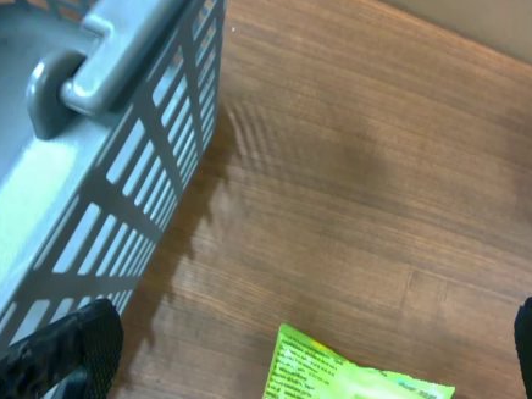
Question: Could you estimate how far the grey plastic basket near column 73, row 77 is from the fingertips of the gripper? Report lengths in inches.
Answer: 3.9 in

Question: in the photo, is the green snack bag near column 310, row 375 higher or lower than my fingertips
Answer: lower

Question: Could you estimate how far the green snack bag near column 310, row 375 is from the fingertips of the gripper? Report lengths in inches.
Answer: 9.6 in

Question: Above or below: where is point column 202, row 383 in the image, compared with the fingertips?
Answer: below

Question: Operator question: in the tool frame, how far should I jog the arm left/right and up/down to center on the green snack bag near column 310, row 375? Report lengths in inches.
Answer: left: 0.3 in / down: 7.9 in

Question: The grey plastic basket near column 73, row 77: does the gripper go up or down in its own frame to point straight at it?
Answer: up

